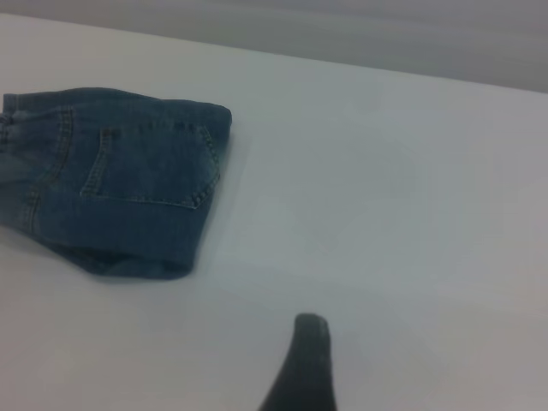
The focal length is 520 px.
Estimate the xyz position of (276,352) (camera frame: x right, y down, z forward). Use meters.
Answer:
(0.005, 0.122, 0.447)

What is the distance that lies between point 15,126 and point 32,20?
1.134 ft

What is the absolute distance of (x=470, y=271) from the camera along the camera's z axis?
0.510m

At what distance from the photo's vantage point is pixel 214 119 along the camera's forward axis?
59.6 centimetres

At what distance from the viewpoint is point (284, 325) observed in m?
0.463

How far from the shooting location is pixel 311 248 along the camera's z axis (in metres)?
0.521

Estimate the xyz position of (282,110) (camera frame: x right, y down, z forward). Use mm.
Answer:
(17, -129, 670)

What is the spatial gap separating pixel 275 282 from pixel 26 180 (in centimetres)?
25.0

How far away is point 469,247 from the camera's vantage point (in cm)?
52.8

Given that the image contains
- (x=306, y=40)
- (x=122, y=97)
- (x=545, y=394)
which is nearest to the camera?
(x=545, y=394)

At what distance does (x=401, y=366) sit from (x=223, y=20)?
1.985 feet

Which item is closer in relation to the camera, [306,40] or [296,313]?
[296,313]

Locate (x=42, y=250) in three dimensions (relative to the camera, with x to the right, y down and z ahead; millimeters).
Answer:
(-220, 39, 508)

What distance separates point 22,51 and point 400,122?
1.755 feet

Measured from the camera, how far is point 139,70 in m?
0.720

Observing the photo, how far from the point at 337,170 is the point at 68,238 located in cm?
29.6

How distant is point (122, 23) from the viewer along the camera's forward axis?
86.5 centimetres

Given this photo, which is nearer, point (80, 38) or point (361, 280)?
point (361, 280)

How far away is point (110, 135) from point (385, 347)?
34.3cm

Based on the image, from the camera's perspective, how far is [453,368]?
0.445m

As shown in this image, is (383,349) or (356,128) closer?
(383,349)

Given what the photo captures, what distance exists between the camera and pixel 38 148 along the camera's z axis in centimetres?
52.5

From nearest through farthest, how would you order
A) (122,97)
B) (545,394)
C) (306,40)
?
(545,394)
(122,97)
(306,40)
